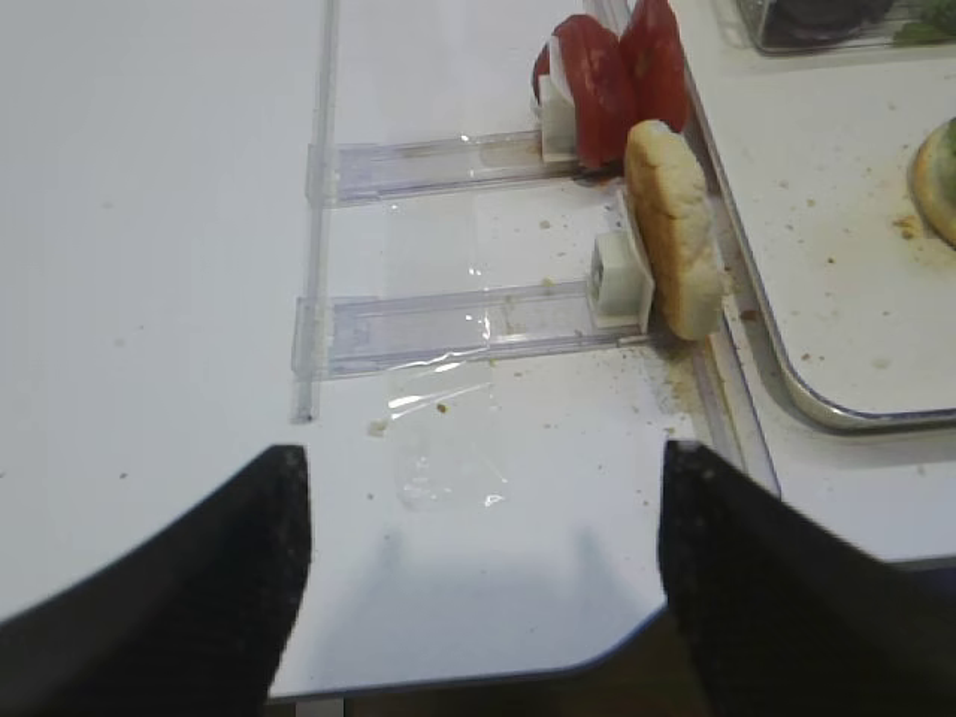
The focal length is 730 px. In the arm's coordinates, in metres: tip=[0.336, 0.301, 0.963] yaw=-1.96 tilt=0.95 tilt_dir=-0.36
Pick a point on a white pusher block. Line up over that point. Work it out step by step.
White pusher block: pixel (613, 278)
Going straight down, the gripper lands at: (499, 653)
Offset right in the picture ≈ 0.049 m
Offset up in the picture ≈ 0.130 m
Picture right, in the arm's axes = (cos(yaw), sin(yaw)) = (cos(-1.96), sin(-1.96)) = (-0.379, -0.925)
Picture up, in the arm's axes = (-sin(yaw), cos(yaw)) = (0.925, -0.379)
Move = offset right × picture right + offset up × picture up = 0.049 × (-0.379, -0.925) + 0.130 × (0.925, -0.379) = (0.102, -0.095) m
New position = tip + move = (0.336, 0.301) + (0.102, -0.095) = (0.438, 0.206) m
Distance to move = √(0.102² + (-0.095)²) = 0.139 m
Lined up already (within 0.02 m)? 0.139 ≥ 0.02, so no
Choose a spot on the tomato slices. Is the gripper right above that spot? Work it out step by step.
Tomato slices: pixel (605, 67)
Going straight down, the gripper lands at: (499, 653)
Offset right in the picture ≈ 0.055 m
Offset up in the picture ≈ 0.234 m
Picture right, in the arm's axes = (cos(yaw), sin(yaw)) = (cos(-1.96), sin(-1.96)) = (-0.379, -0.925)
Picture up, in the arm's axes = (-sin(yaw), cos(yaw)) = (0.925, -0.379)
Move = offset right × picture right + offset up × picture up = 0.055 × (-0.379, -0.925) + 0.234 × (0.925, -0.379) = (0.196, -0.140) m
New position = tip + move = (0.336, 0.301) + (0.196, -0.140) = (0.532, 0.161) m
Distance to move = √(0.196² + (-0.140)²) = 0.241 m
Lined up (within 0.02 m)? 0.241 ≥ 0.02, so no
